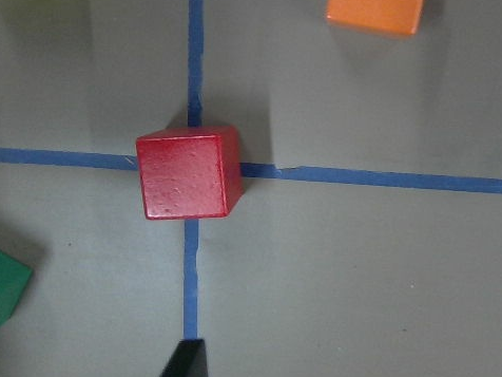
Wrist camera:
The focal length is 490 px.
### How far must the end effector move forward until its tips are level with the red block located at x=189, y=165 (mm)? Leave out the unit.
119

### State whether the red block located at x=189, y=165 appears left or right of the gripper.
left

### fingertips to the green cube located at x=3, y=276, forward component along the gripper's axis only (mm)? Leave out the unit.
161

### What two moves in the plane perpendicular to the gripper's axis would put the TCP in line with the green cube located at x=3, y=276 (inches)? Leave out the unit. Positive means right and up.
(-8.8, -1.2)

